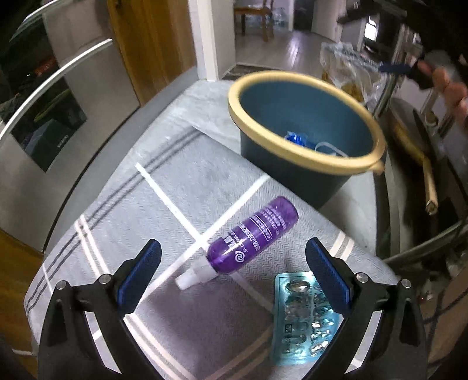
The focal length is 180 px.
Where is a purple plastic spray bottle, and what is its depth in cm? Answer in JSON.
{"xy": [231, 251], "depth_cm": 14.0}
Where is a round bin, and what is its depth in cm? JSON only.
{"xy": [270, 104], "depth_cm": 33.6}
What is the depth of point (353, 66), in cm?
35.7
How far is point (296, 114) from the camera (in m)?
0.358
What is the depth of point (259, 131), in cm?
18.6
